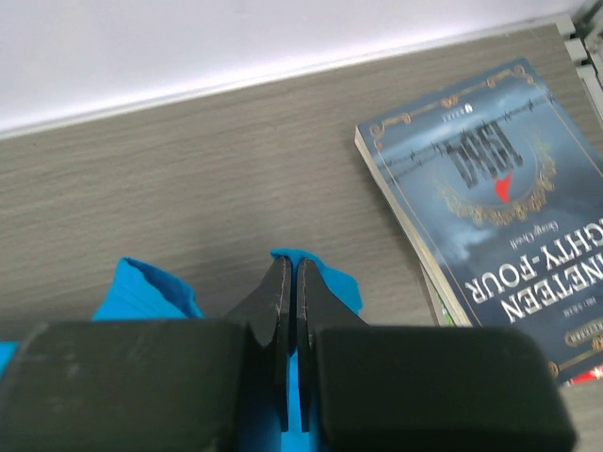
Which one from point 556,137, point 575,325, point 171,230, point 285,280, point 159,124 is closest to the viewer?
point 285,280

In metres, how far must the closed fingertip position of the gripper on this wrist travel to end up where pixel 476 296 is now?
0.144

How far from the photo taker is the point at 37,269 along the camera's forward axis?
0.310m

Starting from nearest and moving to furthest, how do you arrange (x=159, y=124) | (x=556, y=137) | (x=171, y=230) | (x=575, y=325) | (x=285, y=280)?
(x=285, y=280)
(x=575, y=325)
(x=556, y=137)
(x=171, y=230)
(x=159, y=124)

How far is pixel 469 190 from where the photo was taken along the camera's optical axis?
255 millimetres

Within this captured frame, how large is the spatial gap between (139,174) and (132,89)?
8.0cm

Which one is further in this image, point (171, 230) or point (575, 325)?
point (171, 230)

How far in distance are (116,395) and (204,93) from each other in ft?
1.136

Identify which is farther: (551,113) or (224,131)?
(224,131)

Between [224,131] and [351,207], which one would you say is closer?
[351,207]

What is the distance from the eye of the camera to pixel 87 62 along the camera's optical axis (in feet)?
0.977

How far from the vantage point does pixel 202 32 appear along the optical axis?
0.290m

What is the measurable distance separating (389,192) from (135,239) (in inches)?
8.31

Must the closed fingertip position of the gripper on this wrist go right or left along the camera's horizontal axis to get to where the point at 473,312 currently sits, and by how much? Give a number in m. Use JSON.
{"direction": "right", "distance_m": 0.110}

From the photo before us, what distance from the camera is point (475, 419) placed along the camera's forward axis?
0.030m

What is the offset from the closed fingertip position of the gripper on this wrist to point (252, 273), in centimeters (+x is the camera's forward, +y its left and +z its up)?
(14.4, 3.7, -2.0)

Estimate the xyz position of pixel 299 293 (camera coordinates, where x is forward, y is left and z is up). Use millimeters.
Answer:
(107, 1, -20)

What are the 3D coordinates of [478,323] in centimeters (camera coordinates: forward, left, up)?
(22.8, -10.9, -6.1)

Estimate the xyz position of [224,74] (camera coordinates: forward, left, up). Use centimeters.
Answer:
(33.5, 7.1, 13.8)

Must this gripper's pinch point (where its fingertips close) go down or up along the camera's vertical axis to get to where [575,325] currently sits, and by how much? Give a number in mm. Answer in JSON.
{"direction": "down", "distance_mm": 45}

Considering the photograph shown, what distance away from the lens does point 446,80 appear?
0.323 metres

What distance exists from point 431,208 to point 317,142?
11.6 cm

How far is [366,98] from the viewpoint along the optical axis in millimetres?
325

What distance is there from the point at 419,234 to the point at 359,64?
17.9 centimetres

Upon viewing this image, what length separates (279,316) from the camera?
87mm

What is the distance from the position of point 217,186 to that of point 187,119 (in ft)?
0.243

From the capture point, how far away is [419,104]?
10.70 inches
